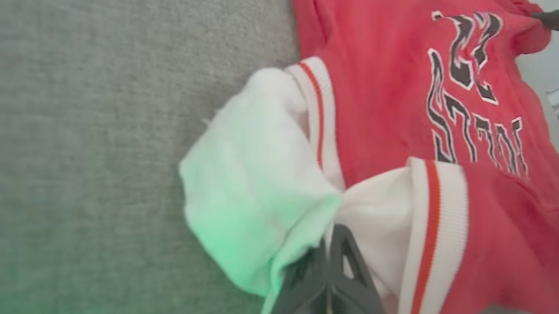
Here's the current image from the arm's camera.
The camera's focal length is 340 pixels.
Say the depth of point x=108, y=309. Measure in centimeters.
Depth: 8 centimeters.
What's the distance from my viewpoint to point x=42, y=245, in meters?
I'd estimate 0.07 meters.
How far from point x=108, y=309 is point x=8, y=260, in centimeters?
I'd say 2 centimeters.
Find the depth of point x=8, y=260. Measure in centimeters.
It's about 7 centimeters away.
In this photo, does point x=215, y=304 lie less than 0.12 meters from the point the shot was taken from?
yes
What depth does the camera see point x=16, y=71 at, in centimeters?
Depth: 8 centimeters.
